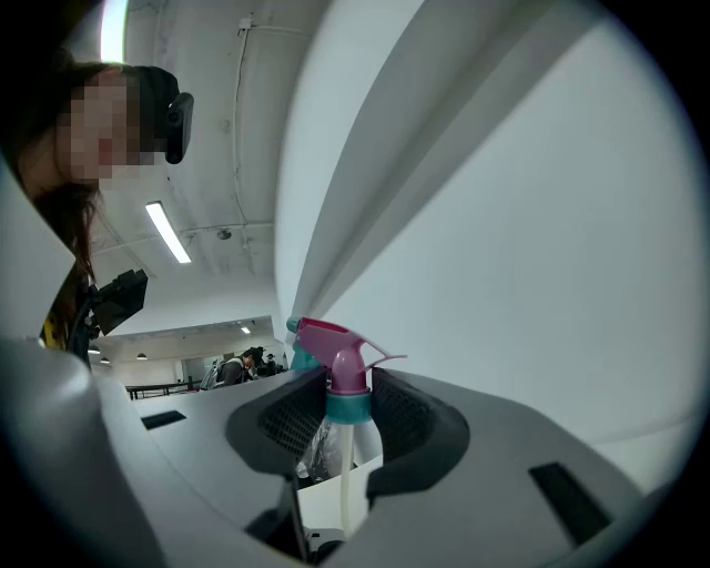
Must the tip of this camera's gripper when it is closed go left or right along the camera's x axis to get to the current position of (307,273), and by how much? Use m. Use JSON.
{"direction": "left", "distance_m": 0.204}

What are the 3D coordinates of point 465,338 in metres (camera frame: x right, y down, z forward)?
(0.226, 0.103, 0.289)

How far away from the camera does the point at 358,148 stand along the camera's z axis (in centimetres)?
30.8

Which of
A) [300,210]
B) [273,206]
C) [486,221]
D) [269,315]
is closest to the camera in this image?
[486,221]

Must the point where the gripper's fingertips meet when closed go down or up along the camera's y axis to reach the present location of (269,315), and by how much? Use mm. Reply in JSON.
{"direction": "down", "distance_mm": 543}

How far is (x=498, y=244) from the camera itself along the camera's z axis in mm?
217

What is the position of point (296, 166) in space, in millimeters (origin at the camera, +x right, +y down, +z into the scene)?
(-274, -603, 713)

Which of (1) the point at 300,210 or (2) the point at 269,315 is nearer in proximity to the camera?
(1) the point at 300,210

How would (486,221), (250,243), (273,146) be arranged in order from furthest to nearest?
(250,243) → (273,146) → (486,221)

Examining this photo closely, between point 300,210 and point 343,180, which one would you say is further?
point 300,210

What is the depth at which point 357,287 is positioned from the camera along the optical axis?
64.4 centimetres

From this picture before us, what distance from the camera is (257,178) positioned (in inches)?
63.78

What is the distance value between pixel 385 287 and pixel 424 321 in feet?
0.518

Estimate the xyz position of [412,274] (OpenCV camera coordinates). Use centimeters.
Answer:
(14.9, -3.1, 39.8)

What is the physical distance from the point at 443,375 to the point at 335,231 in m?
0.538

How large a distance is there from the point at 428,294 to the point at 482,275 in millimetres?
128

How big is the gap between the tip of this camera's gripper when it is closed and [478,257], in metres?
0.292

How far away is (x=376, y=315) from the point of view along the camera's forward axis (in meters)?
0.555

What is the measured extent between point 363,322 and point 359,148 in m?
0.555

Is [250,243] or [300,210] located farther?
[250,243]

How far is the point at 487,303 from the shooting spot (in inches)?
9.68

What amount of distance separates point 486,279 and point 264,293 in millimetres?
3847

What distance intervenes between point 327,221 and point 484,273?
444 mm

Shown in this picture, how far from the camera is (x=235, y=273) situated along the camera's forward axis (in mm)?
3295

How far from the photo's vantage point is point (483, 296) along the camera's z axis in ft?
0.829

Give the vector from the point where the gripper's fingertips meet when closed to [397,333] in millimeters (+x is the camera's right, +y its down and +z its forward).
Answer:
(141, 82, 363)

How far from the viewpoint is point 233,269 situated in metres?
3.198
